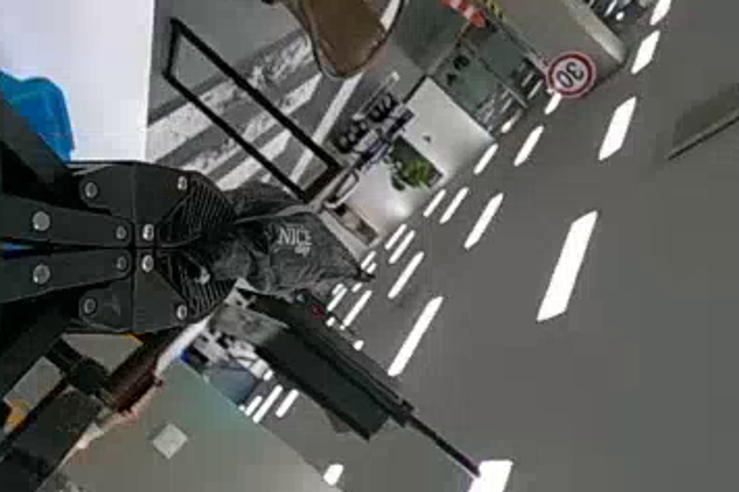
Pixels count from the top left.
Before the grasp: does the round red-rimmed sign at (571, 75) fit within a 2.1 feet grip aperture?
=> Yes
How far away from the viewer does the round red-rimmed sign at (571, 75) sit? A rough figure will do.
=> 14 feet
